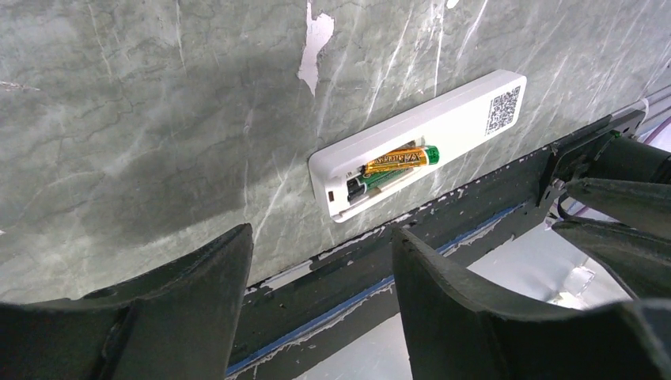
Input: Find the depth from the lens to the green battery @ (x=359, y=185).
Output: ~17.5cm
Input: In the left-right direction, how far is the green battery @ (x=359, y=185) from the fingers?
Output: 1.9cm right
